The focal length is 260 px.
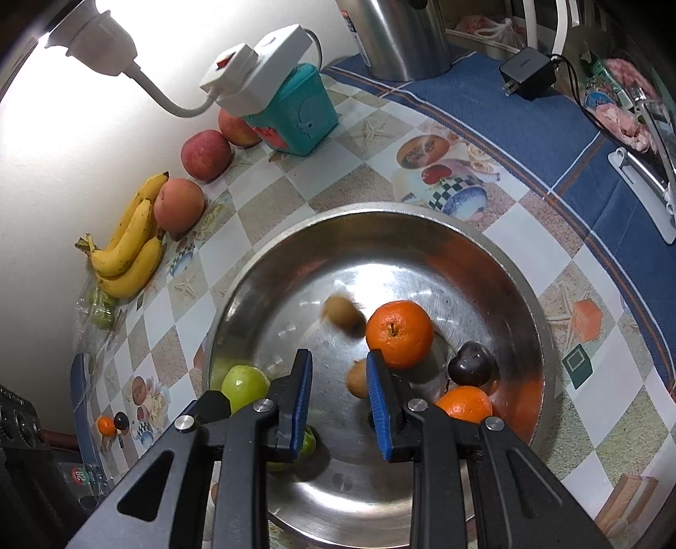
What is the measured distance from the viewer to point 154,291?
0.289 metres

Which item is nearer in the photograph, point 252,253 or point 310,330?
point 310,330

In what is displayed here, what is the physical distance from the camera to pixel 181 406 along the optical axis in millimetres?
218

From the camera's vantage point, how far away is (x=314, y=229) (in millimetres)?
178

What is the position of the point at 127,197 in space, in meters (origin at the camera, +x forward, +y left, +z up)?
(0.315, 0.359, 0.160)

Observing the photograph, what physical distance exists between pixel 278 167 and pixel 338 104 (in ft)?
0.388

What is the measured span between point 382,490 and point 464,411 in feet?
0.278

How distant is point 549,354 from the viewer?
9.7cm

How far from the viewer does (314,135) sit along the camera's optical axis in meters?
0.236

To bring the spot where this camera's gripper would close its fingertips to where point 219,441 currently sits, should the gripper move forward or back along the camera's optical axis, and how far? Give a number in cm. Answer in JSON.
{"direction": "back", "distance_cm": 6.4}

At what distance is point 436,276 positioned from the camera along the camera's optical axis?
0.162 m

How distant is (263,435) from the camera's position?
0.068m

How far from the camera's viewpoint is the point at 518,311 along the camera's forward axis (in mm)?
116

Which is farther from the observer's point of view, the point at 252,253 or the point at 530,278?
the point at 252,253

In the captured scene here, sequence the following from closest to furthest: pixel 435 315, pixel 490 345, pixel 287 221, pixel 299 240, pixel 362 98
1. pixel 490 345
2. pixel 435 315
3. pixel 299 240
4. pixel 287 221
5. pixel 362 98

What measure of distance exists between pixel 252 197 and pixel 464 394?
26.5 centimetres

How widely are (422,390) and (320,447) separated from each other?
0.082 meters

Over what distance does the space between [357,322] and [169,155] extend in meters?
0.395

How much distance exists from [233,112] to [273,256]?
144 mm

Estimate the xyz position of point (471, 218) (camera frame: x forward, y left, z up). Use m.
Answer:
(0.166, -0.098, 0.052)

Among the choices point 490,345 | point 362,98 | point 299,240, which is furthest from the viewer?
point 362,98

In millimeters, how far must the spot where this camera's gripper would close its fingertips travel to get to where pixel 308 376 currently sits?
29

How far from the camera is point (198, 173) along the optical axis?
0.945 feet

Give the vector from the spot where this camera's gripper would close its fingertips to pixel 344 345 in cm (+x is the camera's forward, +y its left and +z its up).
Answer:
(4.7, -0.5, -0.1)

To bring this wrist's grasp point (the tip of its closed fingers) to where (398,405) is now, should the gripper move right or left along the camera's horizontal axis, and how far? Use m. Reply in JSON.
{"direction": "right", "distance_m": 0.019}

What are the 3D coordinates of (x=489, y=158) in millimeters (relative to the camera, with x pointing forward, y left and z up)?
(170, -130, 112)

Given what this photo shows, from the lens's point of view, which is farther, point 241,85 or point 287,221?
point 287,221
